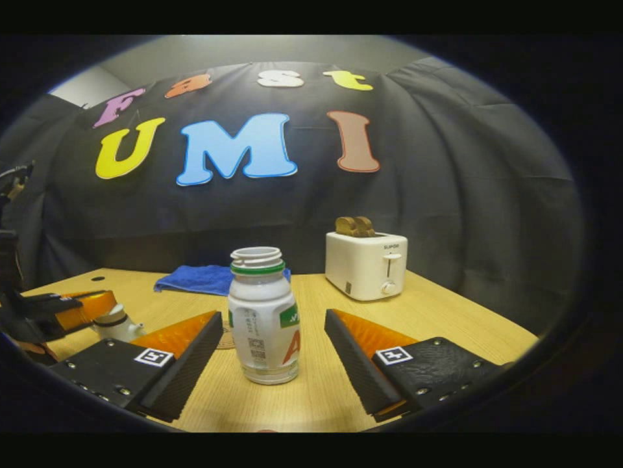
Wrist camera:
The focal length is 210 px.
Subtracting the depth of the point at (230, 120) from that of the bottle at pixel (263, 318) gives -15.8 in.
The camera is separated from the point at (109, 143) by 18.1 in.
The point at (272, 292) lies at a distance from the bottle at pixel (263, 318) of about 0.9 in.
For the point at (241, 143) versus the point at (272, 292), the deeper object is the point at (241, 143).
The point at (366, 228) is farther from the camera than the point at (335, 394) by 11.4 in.
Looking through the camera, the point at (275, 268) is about 5.8 in away.
